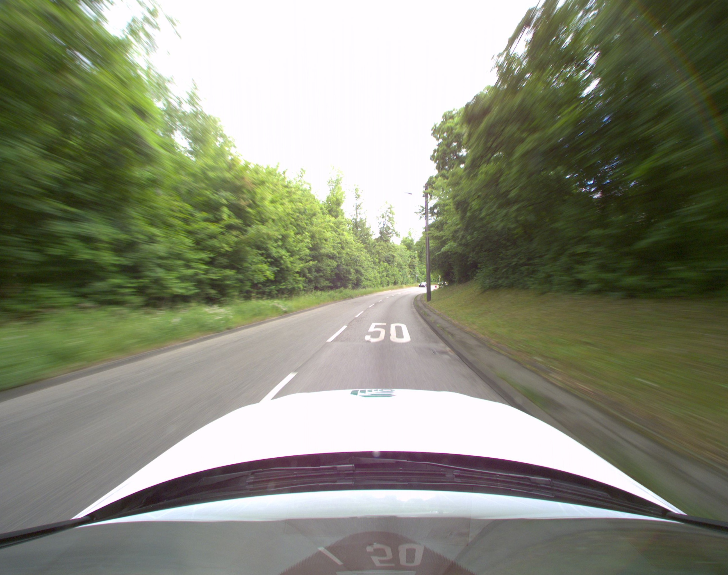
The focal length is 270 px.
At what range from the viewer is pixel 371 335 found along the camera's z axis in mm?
8656

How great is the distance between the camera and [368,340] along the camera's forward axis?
801 cm

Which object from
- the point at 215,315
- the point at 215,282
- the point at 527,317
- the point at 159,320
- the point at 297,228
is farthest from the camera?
the point at 297,228

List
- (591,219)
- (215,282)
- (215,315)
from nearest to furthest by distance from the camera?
(591,219) → (215,315) → (215,282)

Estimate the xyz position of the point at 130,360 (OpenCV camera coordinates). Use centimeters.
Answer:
(-458, 140, 523)

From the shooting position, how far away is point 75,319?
5.98m

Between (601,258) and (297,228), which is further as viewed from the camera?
(297,228)

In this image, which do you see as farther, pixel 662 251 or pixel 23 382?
pixel 662 251

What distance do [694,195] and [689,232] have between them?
3.41ft

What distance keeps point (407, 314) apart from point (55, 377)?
44.0ft

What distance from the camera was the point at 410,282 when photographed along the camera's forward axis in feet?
242

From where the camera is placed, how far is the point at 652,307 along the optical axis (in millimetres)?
4966

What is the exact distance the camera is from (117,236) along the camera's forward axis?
6.65 m

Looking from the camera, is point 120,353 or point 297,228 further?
point 297,228

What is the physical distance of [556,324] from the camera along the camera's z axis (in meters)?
6.22

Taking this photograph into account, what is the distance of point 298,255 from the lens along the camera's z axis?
1748cm

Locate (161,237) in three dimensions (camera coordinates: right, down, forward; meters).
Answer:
(-6.28, -1.45, 8.25)

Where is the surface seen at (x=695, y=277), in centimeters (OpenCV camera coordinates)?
(561, -14, 468)

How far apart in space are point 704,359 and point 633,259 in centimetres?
293

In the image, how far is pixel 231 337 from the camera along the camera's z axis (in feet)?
26.1

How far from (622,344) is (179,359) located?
26.5 feet

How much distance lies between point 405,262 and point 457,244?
197ft

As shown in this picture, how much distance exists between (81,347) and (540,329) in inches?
363
